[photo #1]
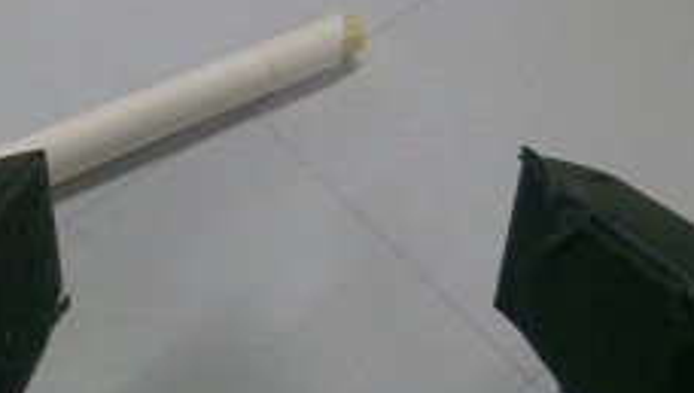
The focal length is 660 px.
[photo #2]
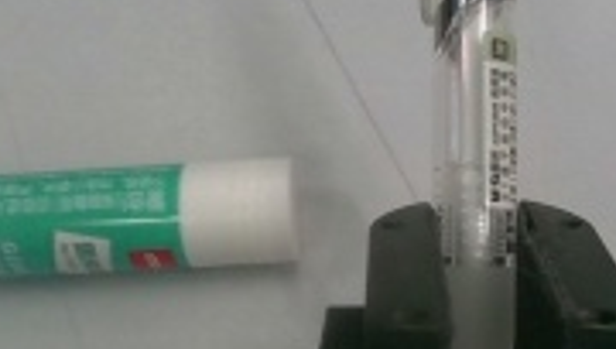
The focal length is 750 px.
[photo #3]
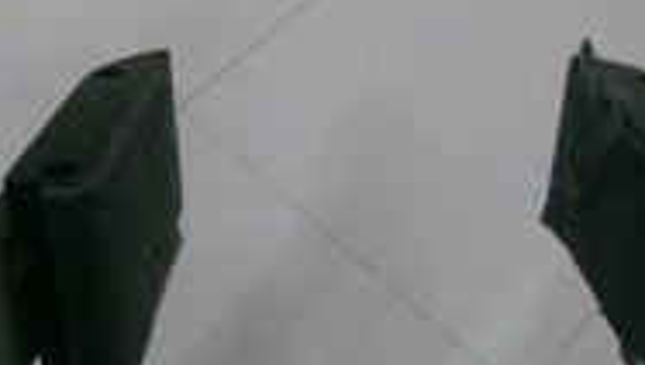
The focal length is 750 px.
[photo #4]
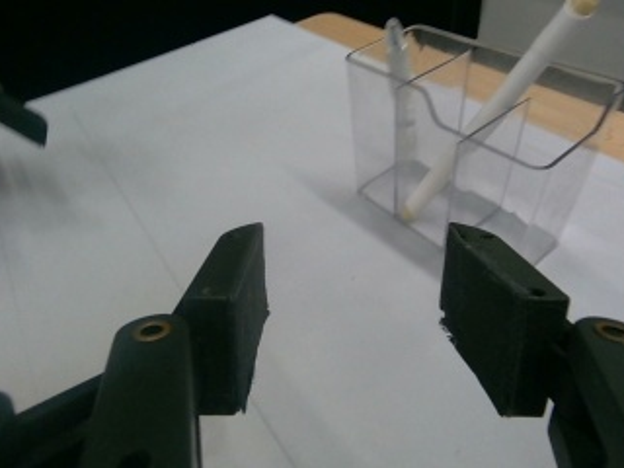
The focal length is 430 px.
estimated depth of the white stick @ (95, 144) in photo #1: 0.150m
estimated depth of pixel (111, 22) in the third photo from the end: 0.236m
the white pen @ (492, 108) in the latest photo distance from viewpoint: 0.222m
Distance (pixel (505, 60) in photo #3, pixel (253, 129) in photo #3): 0.061m
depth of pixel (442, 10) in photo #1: 0.201m
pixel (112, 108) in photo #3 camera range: 0.092m
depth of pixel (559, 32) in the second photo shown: 0.219m
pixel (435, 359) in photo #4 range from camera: 0.213m
